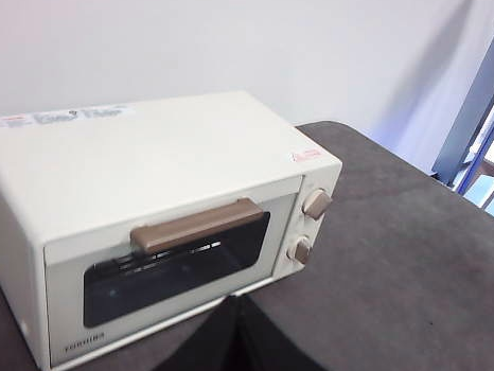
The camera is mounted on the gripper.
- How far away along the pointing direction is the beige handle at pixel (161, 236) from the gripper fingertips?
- That'd be 29 cm.
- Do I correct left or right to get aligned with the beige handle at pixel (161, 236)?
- Hmm, left.
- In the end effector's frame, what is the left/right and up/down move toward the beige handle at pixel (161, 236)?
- Move the gripper 7 cm to the left and 10 cm down.
